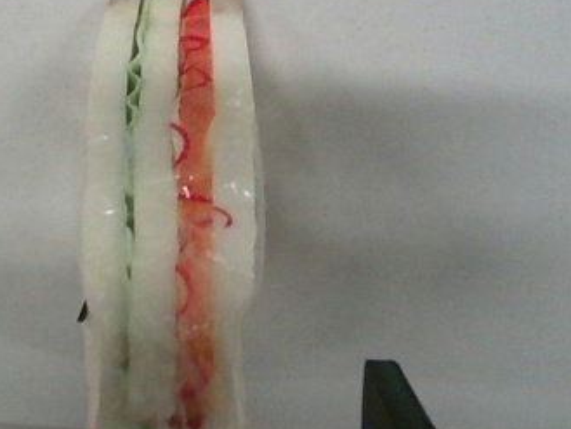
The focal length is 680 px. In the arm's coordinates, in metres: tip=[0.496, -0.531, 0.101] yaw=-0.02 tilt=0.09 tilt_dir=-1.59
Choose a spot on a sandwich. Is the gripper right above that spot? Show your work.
Sandwich: at (176, 231)
Going straight down, the gripper lands at: (172, 349)
Offset right in the image ≈ 0.000 m
Offset up in the image ≈ 0.028 m
Image right, in the arm's axes = (cos(yaw), sin(yaw)) = (cos(-0.02), sin(-0.02)) = (1.000, -0.020)
Image up, in the arm's axes = (-sin(yaw), cos(yaw)) = (0.020, 1.000)
Move = offset right × image right + offset up × image up = 0.000 × (1.000, -0.020) + 0.028 × (0.020, 1.000) = (0.001, 0.028) m
Goal = tip + move = (0.496, -0.531) + (0.001, 0.028) = (0.497, -0.503) m
Length of the move = √(0.001² + 0.028²) = 0.028 m
Lined up (within 0.02 m)? 0.028 ≥ 0.02, so no
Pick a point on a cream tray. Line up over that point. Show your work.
Cream tray: at (492, 40)
Going straight down, the gripper lands at: (172, 349)
Offset right in the image ≈ 0.110 m
Offset up in the image ≈ 0.069 m
Image right, in the arm's axes = (cos(yaw), sin(yaw)) = (cos(-0.02), sin(-0.02)) = (1.000, -0.020)
Image up, in the arm's axes = (-sin(yaw), cos(yaw)) = (0.020, 1.000)
Move = offset right × image right + offset up × image up = 0.110 × (1.000, -0.020) + 0.069 × (0.020, 1.000) = (0.111, 0.067) m
Goal = tip + move = (0.496, -0.531) + (0.111, 0.067) = (0.607, -0.464) m
Length of the move = √(0.111² + 0.067²) = 0.130 m
Lined up before moving (within 0.02 m)? 0.130 ≥ 0.02, so no
